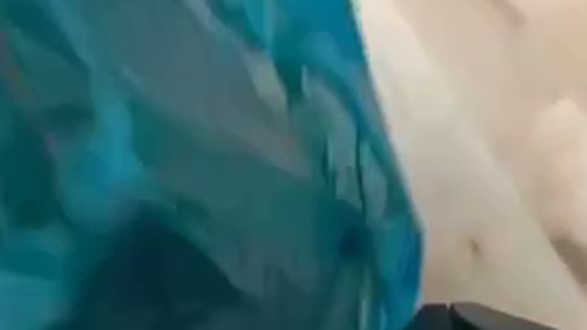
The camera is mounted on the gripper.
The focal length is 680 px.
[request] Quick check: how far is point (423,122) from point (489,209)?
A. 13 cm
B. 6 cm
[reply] B. 6 cm
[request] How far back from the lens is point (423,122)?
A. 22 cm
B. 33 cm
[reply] B. 33 cm
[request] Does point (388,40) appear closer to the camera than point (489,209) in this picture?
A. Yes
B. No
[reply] B. No
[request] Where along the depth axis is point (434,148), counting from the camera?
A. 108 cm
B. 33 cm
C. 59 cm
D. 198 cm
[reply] B. 33 cm
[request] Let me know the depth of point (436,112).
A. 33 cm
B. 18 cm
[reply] A. 33 cm
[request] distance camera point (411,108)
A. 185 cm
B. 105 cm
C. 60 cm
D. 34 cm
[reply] D. 34 cm
